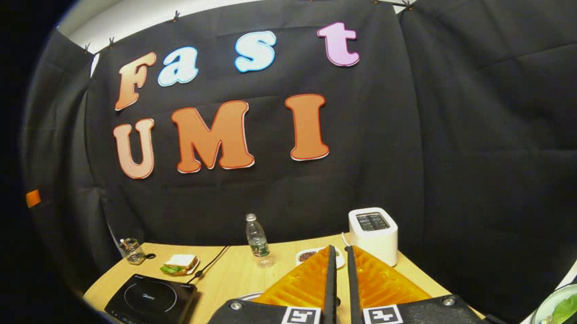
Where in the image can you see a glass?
(133, 250)

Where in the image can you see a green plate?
(562, 307)

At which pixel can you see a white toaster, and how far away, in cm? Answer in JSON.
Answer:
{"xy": [374, 233], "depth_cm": 48.2}

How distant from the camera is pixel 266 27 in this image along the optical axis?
2.549 ft

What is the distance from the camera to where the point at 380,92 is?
81.0 centimetres

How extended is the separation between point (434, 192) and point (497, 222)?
34.4 centimetres

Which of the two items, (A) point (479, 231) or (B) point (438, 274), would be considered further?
(B) point (438, 274)

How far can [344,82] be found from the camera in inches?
32.21

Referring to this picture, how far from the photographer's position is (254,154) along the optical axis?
0.835 meters

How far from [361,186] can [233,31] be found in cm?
93.6

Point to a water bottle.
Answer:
[255, 239]

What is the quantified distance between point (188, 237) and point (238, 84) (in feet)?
2.515

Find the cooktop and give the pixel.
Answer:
[151, 307]

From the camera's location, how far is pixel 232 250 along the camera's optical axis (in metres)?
0.757

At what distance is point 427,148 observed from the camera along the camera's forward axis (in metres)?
0.784

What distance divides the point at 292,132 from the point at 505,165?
2.506ft

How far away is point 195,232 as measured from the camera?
860 mm

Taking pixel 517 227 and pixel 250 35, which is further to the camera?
pixel 250 35

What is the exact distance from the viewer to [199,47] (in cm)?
76.0

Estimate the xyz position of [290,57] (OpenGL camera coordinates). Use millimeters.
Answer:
(-10, 481, -802)

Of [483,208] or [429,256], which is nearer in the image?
[483,208]

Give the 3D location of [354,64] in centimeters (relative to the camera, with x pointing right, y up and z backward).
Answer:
(26.2, 47.4, -81.1)
